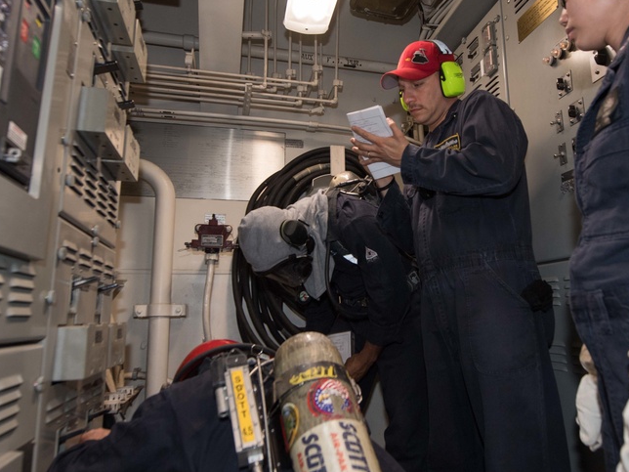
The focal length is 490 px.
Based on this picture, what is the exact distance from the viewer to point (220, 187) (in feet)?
12.9

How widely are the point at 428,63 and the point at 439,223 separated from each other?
912 mm

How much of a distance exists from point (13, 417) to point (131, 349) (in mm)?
2392

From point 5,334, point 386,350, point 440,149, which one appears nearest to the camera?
point 5,334

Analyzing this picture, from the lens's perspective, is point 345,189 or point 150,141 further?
point 150,141

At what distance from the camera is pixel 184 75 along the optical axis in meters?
3.84

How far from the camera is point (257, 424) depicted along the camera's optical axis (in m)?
1.26

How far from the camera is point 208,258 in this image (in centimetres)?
372

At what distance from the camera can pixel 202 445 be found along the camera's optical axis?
1.42 meters

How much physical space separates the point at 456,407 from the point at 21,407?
1579 mm

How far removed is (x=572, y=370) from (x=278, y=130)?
2903 millimetres

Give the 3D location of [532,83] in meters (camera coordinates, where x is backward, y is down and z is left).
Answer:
(-2.37, -0.78, -1.11)

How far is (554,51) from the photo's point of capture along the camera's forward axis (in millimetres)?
2144

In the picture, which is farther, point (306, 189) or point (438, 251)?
point (306, 189)

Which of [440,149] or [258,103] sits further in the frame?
[258,103]

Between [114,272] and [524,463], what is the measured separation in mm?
1883

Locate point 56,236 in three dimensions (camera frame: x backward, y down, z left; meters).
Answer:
(-1.55, 0.00, 0.78)

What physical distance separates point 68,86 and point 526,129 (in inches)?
80.3

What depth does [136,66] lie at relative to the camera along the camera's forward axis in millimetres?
2318

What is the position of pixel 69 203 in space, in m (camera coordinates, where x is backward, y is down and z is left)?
(-1.67, -0.11, 0.79)

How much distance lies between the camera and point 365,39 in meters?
4.24

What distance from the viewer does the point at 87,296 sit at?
1872 millimetres

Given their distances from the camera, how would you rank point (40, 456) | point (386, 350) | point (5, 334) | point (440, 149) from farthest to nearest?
point (386, 350)
point (440, 149)
point (40, 456)
point (5, 334)
